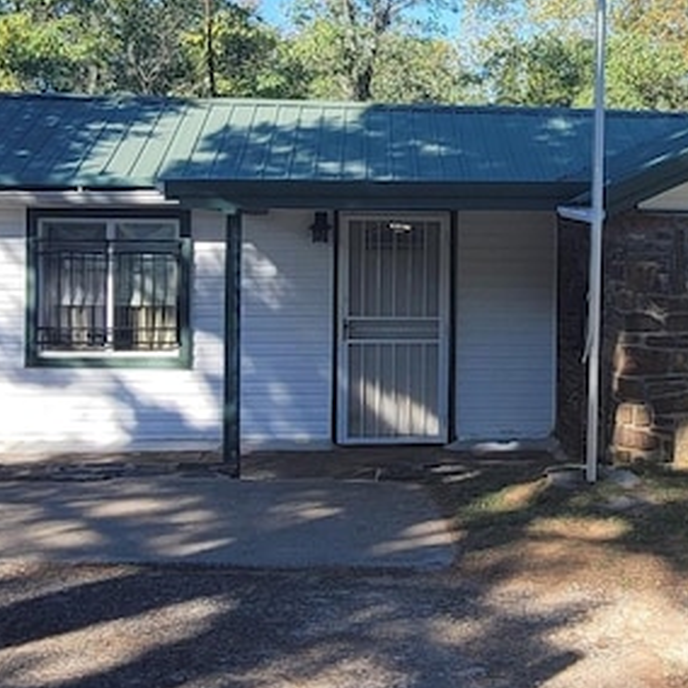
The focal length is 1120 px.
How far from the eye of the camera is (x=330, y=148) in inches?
436

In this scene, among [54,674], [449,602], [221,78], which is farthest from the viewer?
[221,78]

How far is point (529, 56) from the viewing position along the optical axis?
27.4 m

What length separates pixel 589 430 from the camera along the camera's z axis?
27.2 ft

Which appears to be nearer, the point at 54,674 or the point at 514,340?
the point at 54,674

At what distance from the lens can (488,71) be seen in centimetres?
2790

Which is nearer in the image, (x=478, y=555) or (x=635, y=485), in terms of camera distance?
(x=478, y=555)

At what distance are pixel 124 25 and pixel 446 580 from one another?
83.1 ft

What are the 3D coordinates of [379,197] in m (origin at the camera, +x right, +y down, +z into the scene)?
(0.29, -1.19, 9.06)

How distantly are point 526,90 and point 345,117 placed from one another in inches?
641

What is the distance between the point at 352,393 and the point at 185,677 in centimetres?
554

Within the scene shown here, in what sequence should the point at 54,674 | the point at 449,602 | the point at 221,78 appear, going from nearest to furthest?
the point at 54,674
the point at 449,602
the point at 221,78

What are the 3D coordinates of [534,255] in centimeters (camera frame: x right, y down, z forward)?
(180, -83, 1042)

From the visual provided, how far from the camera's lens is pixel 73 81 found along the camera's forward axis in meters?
28.2

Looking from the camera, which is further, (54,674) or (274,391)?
(274,391)

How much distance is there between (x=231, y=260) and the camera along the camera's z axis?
917 centimetres

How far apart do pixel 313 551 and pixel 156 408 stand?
3834 mm

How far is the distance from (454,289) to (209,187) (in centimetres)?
262

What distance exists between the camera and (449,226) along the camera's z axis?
10293mm

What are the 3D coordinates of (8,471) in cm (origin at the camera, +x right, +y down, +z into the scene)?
(-268, 100, 965)

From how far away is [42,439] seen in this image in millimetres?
10596

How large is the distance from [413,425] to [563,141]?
339 centimetres

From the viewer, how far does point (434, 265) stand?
10.4 metres
